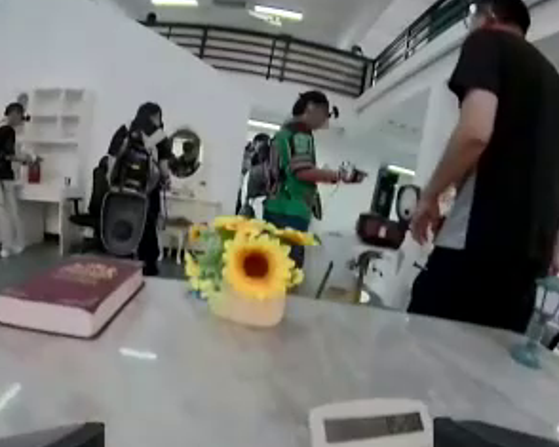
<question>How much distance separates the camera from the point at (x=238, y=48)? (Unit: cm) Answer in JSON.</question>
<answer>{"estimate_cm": 452.3}</answer>
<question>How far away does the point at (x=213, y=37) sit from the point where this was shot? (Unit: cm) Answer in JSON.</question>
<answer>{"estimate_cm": 439.1}</answer>
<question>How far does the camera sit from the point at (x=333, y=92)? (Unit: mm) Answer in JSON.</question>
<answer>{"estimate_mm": 4898}</answer>
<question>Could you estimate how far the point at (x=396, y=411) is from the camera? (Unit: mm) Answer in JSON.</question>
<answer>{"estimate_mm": 205}</answer>
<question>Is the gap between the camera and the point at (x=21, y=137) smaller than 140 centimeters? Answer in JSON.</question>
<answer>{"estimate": false}</answer>
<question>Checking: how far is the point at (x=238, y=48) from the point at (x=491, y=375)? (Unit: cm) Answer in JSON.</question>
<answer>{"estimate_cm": 529.5}</answer>
